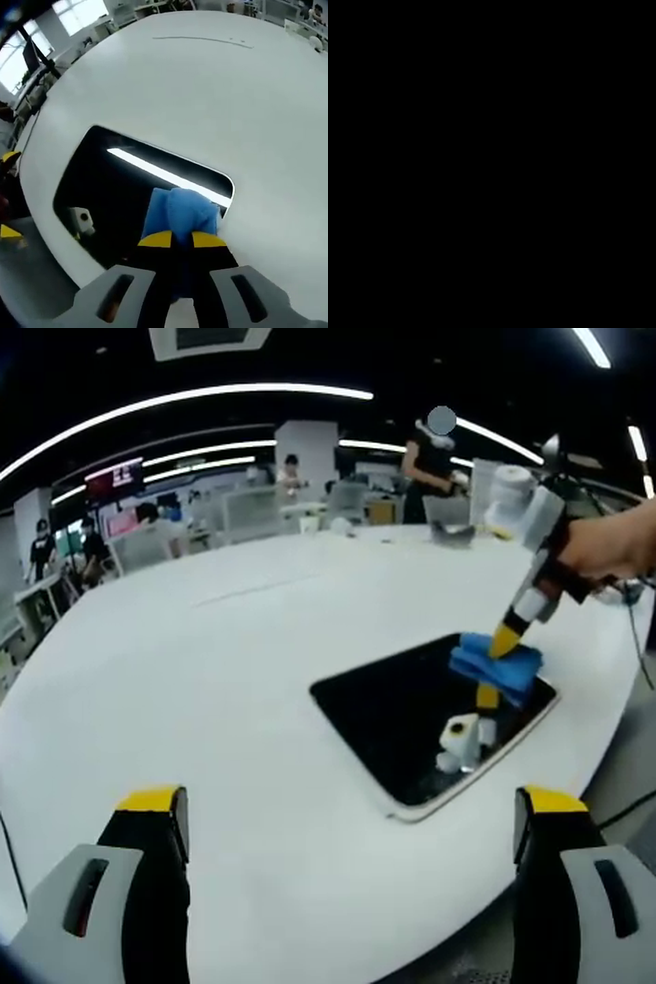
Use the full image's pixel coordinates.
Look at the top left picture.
How far from the camera would you say the folded blue cloth at pixel <180, 211> is (m)? 0.106 m.
Under 0.35 m from the camera, the ceiling light strip at pixel <167, 175>? Yes.
Which one is closer up, point <186, 119> or point <215, 177>? Point <215, 177>.
Depth check: which is nearer the camera, point <236, 196> or point <127, 127>? Point <236, 196>.
